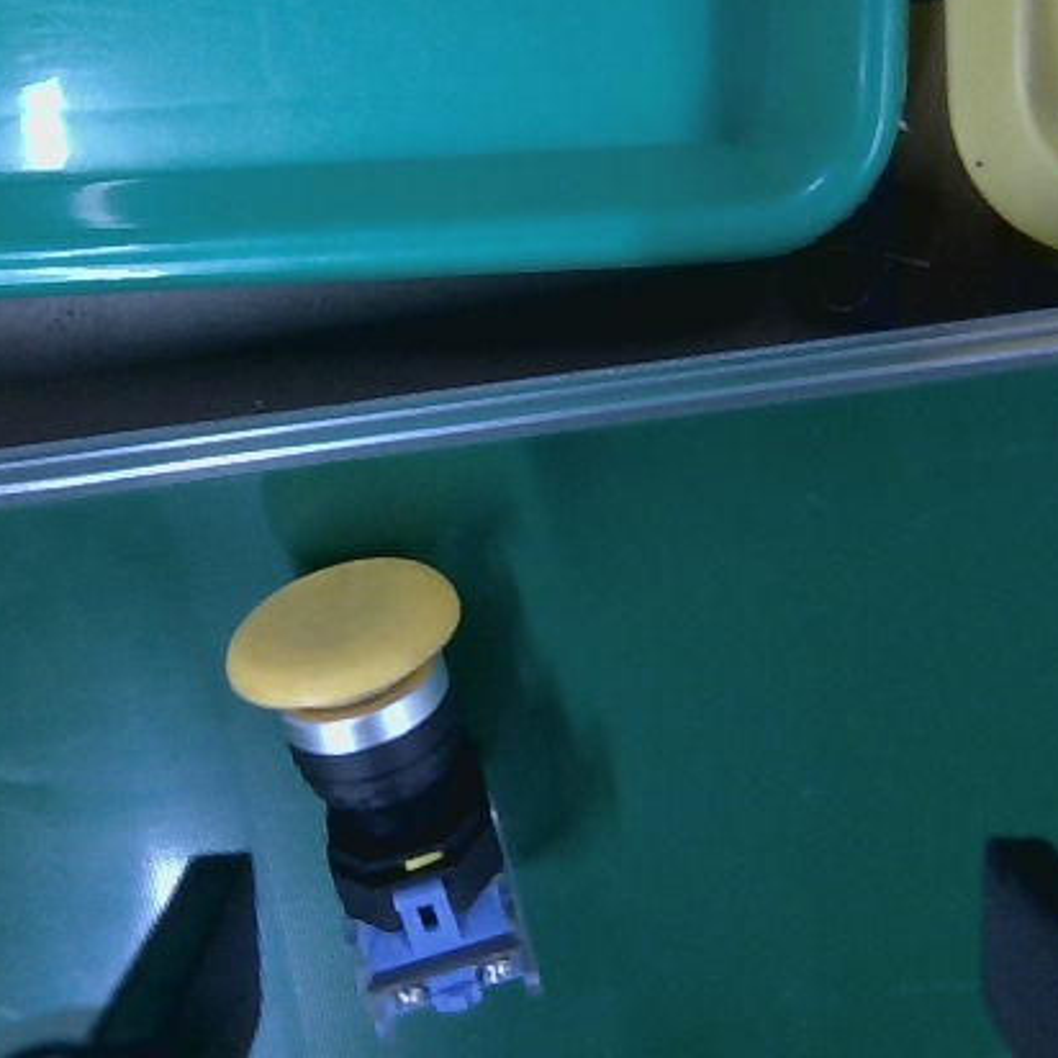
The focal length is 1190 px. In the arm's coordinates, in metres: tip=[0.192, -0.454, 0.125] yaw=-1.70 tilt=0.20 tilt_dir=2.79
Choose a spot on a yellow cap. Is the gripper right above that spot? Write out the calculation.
Yellow cap: at (345, 633)
Spot straight below the gripper: (605, 669)
Gap right in the image ≈ -0.043 m
Gap up in the image ≈ 0.018 m
Image right, in the arm's axes = (cos(yaw), sin(yaw)) = (cos(-1.70), sin(-1.70)) = (-0.129, -0.992)
Image up, in the arm's axes = (-sin(yaw), cos(yaw)) = (0.992, -0.129)
Move = gap right × image right + gap up × image up = -0.043 × (-0.129, -0.992) + 0.018 × (0.992, -0.129) = (0.023, 0.040) m
New position = tip + move = (0.192, -0.454) + (0.023, 0.040) = (0.215, -0.414) m
Distance to move = √(0.023² + 0.040²) = 0.046 m
Lined up (within 0.02 m)? 0.046 ≥ 0.02, so no
